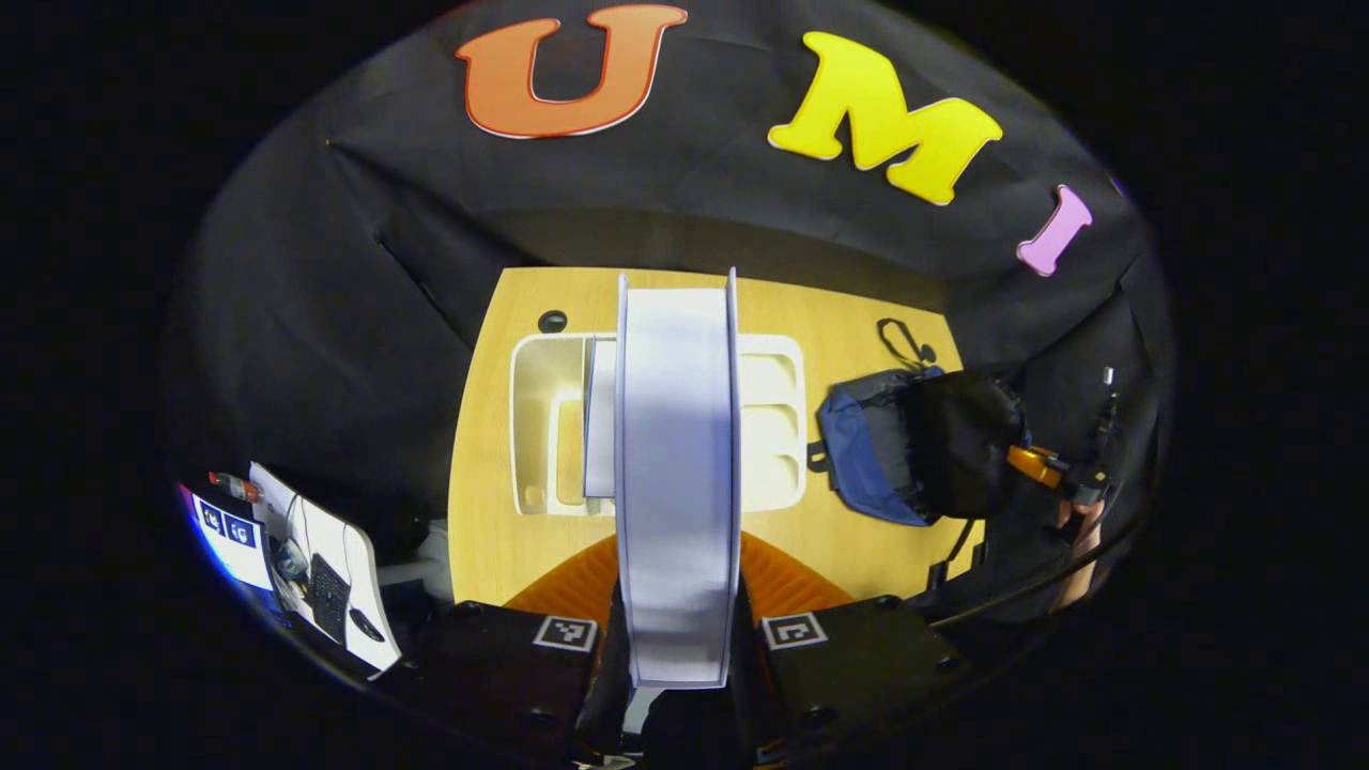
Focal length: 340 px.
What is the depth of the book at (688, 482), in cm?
10.7
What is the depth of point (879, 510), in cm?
44.7
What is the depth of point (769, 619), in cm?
6.6
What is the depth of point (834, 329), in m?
0.59
